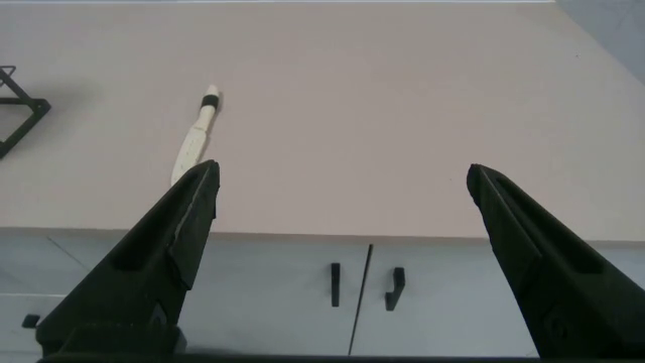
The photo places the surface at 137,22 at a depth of 63 centimetres.
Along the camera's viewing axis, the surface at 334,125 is 44 centimetres out.
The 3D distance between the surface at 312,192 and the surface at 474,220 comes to 17 centimetres.
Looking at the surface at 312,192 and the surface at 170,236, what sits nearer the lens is the surface at 170,236.
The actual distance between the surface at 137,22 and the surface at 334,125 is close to 48 centimetres.
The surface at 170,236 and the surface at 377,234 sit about 27 centimetres from each other.
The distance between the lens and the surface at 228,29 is 60 centimetres.
